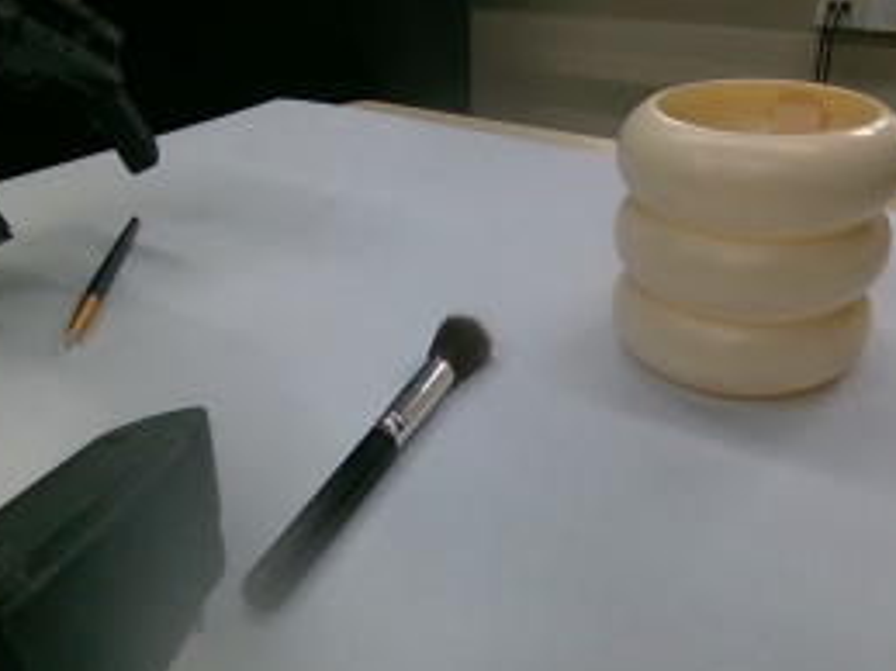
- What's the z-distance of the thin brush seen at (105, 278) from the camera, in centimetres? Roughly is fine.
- The thin brush seen at (105, 278) sits about 38cm away.
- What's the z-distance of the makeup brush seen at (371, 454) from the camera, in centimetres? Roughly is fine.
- The makeup brush seen at (371, 454) sits about 25cm away.
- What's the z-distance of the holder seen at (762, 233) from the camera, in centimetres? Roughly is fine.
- The holder seen at (762, 233) sits about 25cm away.
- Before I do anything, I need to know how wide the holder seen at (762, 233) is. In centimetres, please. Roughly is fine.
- Around 10cm, I'd say.
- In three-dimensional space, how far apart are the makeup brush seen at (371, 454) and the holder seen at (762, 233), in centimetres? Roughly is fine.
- Close to 15cm.
